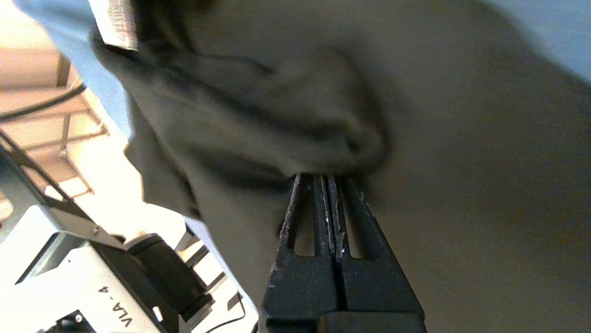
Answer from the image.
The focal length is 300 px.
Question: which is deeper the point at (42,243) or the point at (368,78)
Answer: the point at (42,243)

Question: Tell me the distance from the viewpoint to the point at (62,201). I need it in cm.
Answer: 46 centimeters

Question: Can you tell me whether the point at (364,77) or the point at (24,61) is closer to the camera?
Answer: the point at (364,77)

